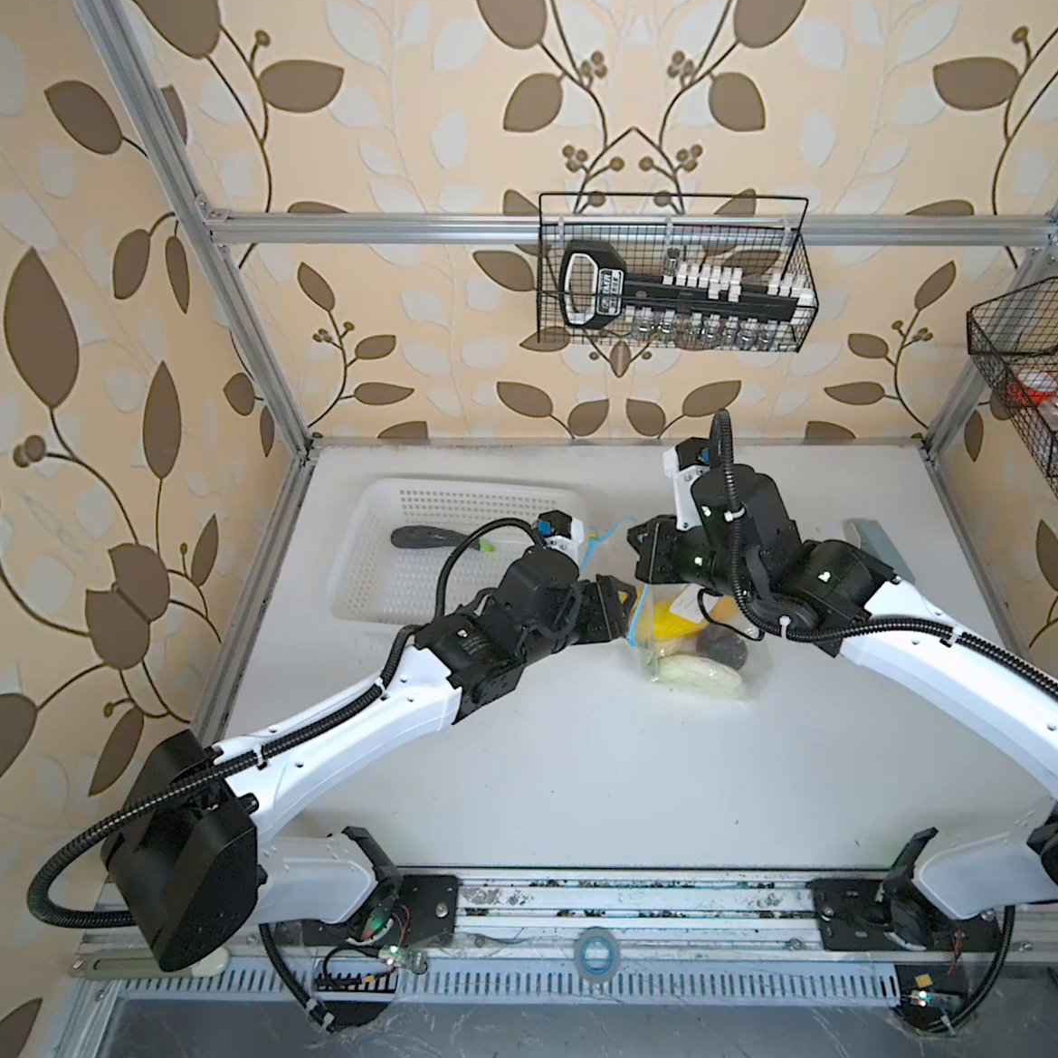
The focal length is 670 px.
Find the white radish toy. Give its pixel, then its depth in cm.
(710, 677), 88.0 cm
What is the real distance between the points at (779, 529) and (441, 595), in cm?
34.9
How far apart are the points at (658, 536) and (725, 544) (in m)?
0.10
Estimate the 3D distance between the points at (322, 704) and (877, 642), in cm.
41.6
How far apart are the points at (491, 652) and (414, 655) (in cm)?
6.7
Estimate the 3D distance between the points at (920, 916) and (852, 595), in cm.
37.5
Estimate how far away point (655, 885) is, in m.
0.78
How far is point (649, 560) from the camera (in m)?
0.65
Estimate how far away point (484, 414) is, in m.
1.22
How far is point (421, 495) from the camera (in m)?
1.04
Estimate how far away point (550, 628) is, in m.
0.64
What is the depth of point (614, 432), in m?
1.25
